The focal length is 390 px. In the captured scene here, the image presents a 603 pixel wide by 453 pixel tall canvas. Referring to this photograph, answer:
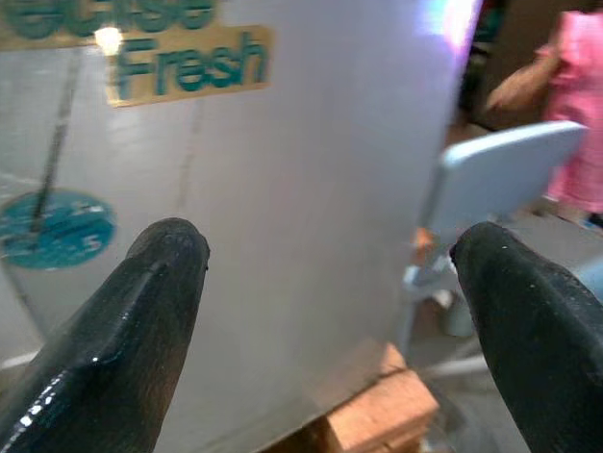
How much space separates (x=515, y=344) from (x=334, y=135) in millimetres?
310

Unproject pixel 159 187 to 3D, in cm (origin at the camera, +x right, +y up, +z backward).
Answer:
(-10.8, 3.0, -29.6)

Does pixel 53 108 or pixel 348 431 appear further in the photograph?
pixel 348 431

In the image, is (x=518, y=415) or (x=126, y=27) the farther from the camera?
(x=126, y=27)

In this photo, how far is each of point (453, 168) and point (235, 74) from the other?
455 millimetres

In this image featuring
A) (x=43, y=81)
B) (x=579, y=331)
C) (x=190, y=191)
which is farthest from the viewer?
(x=190, y=191)

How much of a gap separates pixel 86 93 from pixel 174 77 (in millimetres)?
55

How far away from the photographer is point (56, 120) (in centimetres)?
23.8

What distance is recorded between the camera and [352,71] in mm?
339

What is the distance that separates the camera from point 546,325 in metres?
0.07

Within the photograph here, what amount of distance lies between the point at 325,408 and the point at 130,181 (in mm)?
578

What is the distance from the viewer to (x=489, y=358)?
85mm

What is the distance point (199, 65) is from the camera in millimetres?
264

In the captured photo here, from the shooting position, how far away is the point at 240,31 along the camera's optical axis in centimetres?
26.6

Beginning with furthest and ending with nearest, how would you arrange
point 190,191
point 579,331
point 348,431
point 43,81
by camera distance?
point 348,431
point 190,191
point 43,81
point 579,331

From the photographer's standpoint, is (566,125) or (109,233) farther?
(566,125)

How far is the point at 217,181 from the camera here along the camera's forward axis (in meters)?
0.32

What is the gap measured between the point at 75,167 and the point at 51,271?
0.09 meters

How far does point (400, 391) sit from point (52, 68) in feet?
2.48

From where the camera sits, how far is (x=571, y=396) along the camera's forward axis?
0.06 metres

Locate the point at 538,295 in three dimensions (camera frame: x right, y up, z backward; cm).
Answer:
(4.3, -1.2, -7.0)

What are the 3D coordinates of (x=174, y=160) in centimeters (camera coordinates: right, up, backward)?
(-9.5, 4.9, -29.1)

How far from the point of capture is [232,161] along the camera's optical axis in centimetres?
31.8
